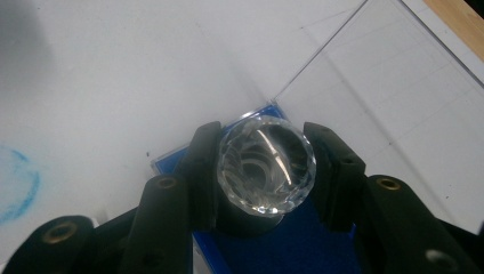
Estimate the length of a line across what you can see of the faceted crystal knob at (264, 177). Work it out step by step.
Actual size ≈ 3.4 cm
Edge pixels: (260, 214), (272, 118)
Size in the image = √((272 − 260)² + (214 − 118)²) = 97 px
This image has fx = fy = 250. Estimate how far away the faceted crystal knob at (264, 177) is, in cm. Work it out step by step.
Distance = focal length × actual size ÷ size in the image = 250 × 3.4 ÷ 97 = 8.8 cm
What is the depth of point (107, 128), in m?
0.154
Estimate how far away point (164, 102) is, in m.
0.168
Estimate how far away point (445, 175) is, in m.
0.186
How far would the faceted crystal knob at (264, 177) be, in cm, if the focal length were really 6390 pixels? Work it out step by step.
Distance = focal length × actual size ÷ size in the image = 6390 × 3.4 ÷ 97 = 224.0 cm
